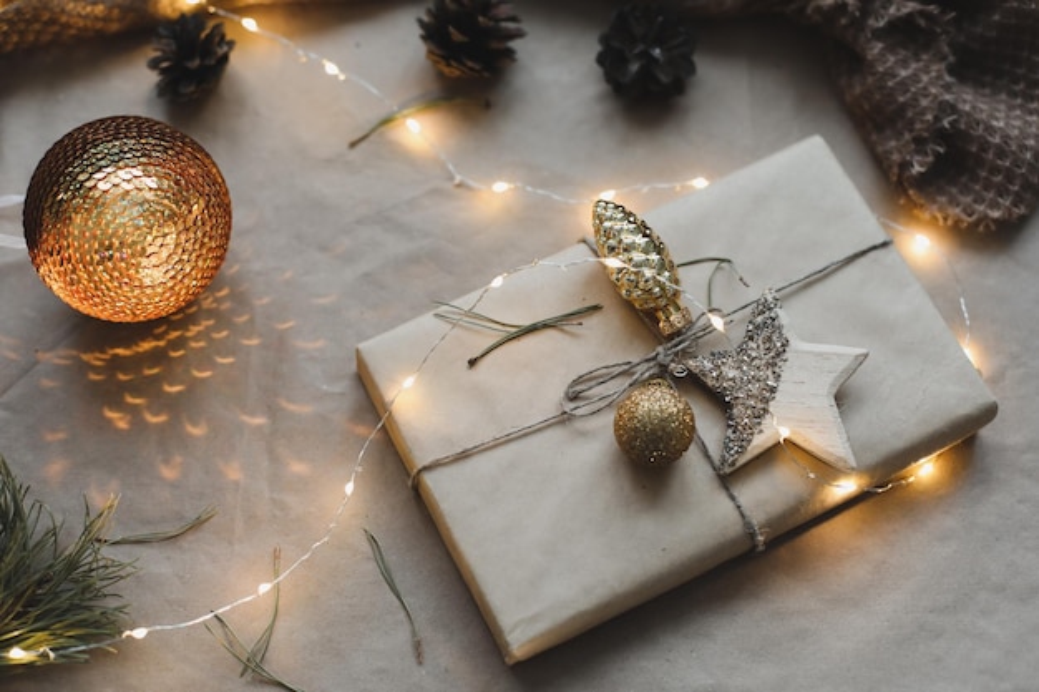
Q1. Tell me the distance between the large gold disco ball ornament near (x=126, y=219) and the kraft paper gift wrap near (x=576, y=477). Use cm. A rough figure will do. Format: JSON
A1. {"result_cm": 23}

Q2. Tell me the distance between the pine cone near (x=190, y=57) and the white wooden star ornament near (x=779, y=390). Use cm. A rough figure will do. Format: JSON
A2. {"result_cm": 34}

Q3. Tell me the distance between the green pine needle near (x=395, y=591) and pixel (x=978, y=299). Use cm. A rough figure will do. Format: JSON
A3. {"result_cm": 32}

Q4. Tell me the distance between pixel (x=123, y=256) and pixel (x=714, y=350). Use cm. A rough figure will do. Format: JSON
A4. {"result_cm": 27}

